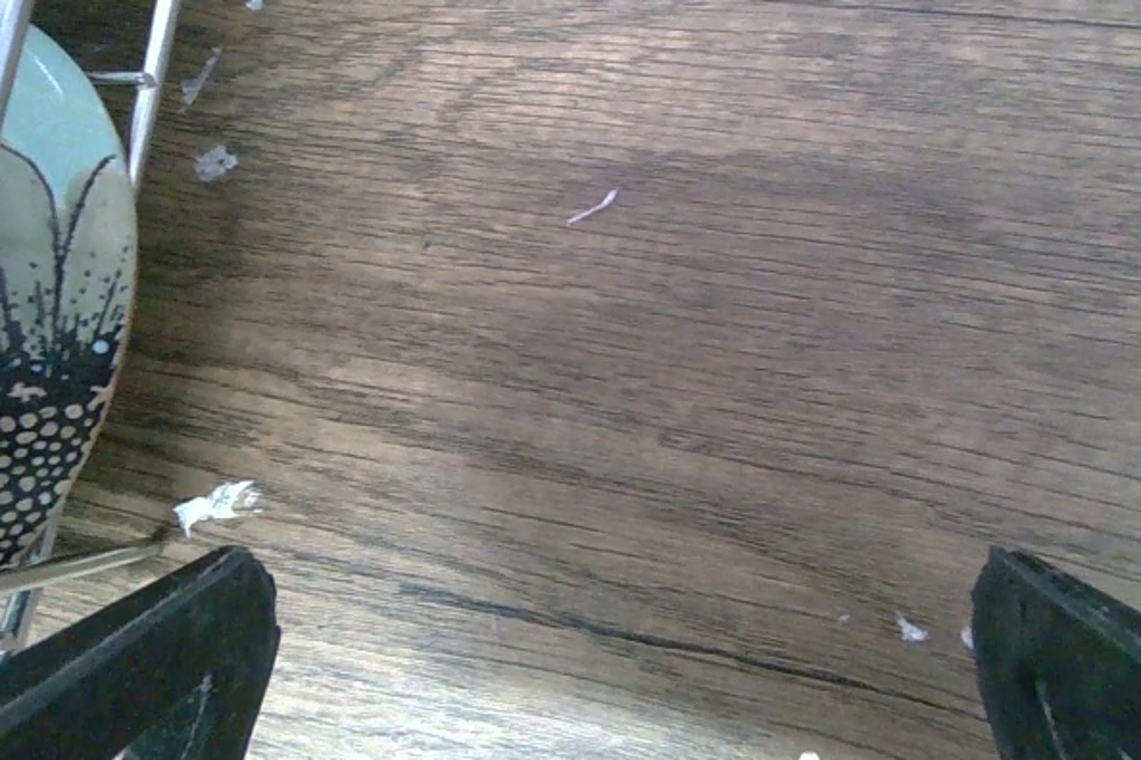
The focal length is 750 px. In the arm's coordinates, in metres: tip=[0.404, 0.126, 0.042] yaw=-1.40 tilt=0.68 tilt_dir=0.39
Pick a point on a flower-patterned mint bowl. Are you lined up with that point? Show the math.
Flower-patterned mint bowl: at (66, 187)
Going straight down, the gripper lands at: (650, 575)
Error right in the image ~ -0.081 m
Error up in the image ~ 0.056 m
Image right, in the arm's axes = (cos(yaw), sin(yaw)) = (cos(-1.40), sin(-1.40)) = (0.170, -0.985)
Image up, in the arm's axes = (-sin(yaw), cos(yaw)) = (0.985, 0.170)
Move = error right * image right + error up * image up = -0.081 * (0.170, -0.985) + 0.056 * (0.985, 0.170) = (0.041, 0.089) m
Goal = tip + move = (0.404, 0.126) + (0.041, 0.089) = (0.445, 0.215) m
Length of the move = sqrt(0.041**2 + 0.089**2) = 0.098 m
Lined up (within 0.02 m)? 0.098 >= 0.02, so no
